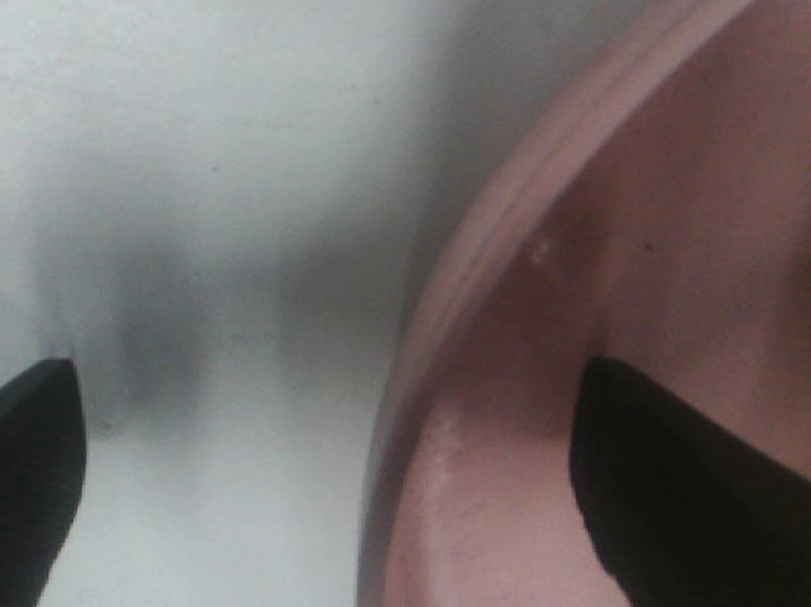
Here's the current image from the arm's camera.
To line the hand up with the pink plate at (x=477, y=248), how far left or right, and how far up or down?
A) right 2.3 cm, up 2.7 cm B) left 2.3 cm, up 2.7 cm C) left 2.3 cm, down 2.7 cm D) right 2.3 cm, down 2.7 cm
A)
